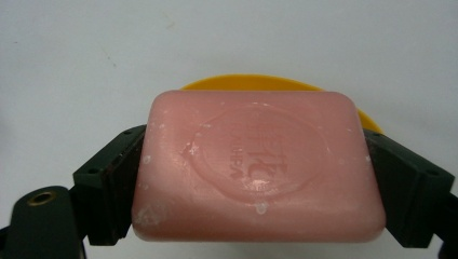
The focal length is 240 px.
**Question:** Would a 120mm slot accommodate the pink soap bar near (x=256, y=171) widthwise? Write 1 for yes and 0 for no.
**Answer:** 1

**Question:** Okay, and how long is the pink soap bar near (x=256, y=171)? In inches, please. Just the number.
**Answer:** 2.9

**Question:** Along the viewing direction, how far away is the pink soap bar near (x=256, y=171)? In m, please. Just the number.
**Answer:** 0.071

